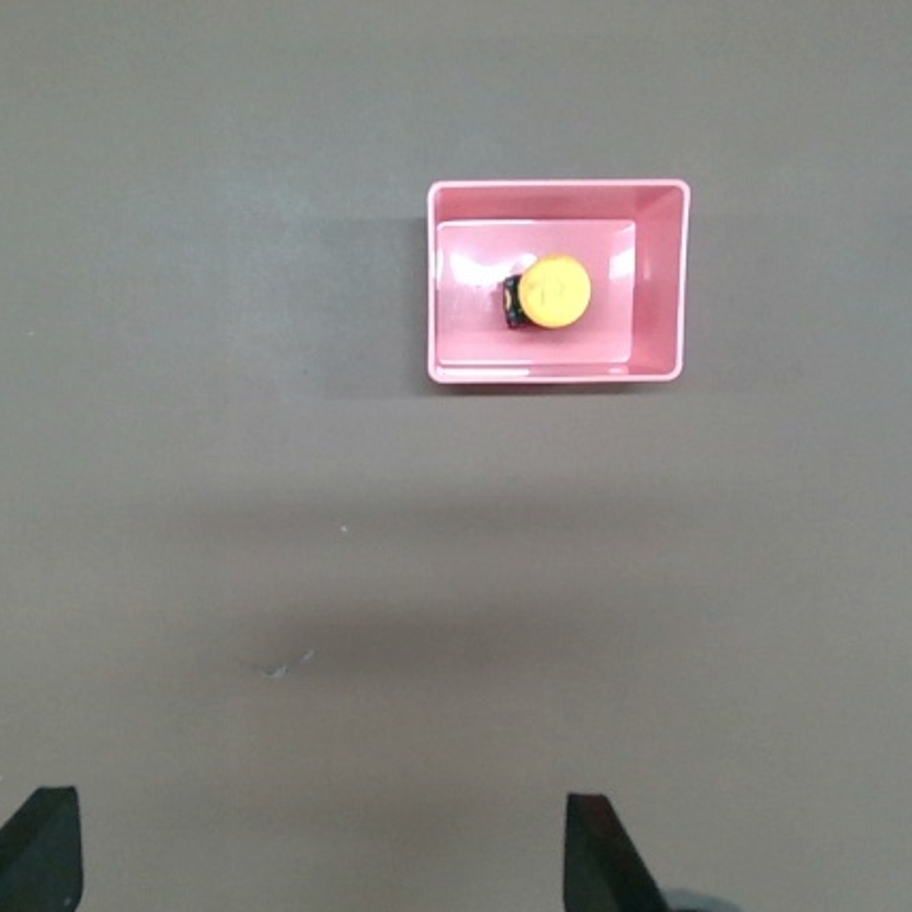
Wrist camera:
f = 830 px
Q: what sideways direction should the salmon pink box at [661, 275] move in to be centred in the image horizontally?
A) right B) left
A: B
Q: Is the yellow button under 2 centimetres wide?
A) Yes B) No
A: B
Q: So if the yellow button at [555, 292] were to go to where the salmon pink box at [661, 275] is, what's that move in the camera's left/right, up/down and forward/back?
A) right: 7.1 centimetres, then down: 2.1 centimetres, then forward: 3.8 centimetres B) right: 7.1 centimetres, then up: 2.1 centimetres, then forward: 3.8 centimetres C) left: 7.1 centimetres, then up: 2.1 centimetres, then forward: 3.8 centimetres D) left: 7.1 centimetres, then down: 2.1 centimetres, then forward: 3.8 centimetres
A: B
